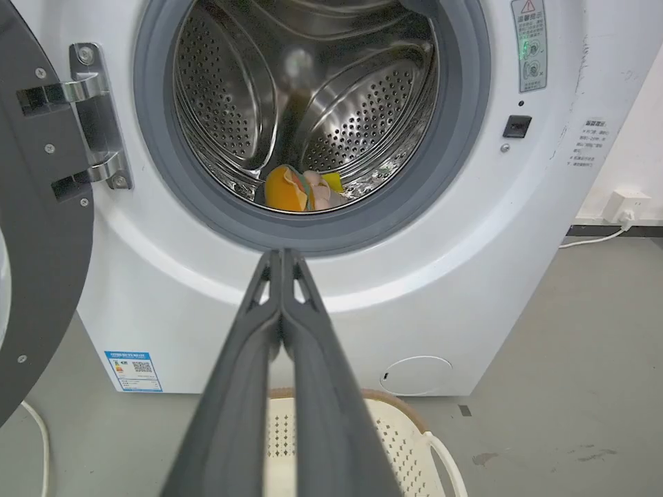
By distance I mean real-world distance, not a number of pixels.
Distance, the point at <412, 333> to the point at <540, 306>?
52.0 cm
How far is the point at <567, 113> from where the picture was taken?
33.5 cm
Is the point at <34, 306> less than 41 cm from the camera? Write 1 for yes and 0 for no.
1
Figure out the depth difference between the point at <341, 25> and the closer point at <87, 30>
34.9 cm
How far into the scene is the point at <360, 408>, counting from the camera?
6.0 cm
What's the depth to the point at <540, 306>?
85.5 cm
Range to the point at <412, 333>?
49.7 cm
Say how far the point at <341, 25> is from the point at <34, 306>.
63.8 cm
